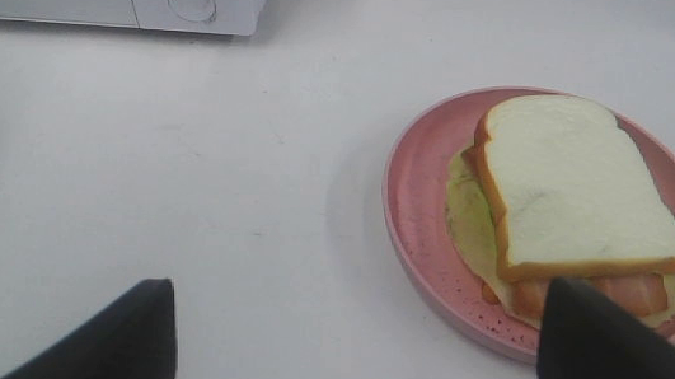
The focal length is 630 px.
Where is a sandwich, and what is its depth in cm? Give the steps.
Pixel: (552, 193)
Edges: (473, 270), (649, 176)
Size in pixels = √((649 − 473)² + (270 − 176)²) = 200 px
True size ≈ 12.6 cm
Depth = focal length × true size ÷ size in pixels = 630 × 12.6 ÷ 200 = 39.7 cm
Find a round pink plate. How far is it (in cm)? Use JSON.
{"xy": [416, 174], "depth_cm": 44.0}
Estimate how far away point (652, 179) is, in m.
0.399
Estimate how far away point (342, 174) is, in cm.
45.0
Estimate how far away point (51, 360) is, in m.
0.086
